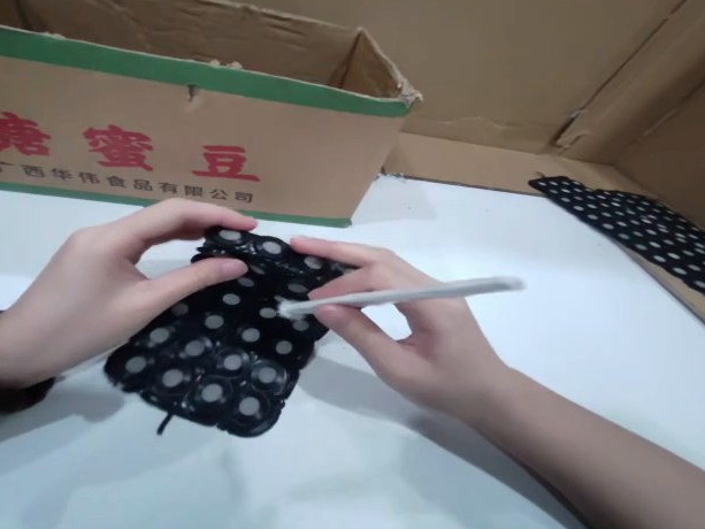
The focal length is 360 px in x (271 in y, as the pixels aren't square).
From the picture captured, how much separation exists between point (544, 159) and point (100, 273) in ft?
2.254

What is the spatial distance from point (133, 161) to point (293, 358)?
0.223 meters

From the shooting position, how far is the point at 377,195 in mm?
420

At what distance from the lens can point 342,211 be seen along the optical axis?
1.109ft

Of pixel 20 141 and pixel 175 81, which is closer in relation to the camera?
pixel 175 81

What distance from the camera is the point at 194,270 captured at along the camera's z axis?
6.73 inches

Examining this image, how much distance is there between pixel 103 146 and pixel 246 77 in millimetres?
130

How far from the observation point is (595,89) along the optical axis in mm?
538

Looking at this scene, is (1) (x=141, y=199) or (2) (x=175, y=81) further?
(1) (x=141, y=199)

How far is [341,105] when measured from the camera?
0.220 metres

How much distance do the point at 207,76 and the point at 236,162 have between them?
81 mm

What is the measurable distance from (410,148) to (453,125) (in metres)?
0.122

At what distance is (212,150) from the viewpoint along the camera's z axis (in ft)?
0.805

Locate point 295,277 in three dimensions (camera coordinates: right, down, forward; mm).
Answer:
(-30, 9, 190)

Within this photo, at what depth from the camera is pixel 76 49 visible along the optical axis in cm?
17.2

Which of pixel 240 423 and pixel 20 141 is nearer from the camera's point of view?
pixel 240 423

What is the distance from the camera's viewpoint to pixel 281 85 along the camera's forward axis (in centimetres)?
20.5

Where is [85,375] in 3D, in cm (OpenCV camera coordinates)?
(-14.6, 8.0, 19.6)

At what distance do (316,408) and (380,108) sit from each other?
247 millimetres

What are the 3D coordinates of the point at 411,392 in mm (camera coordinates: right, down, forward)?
(24, 73, 174)

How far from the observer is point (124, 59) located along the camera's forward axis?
0.180 meters
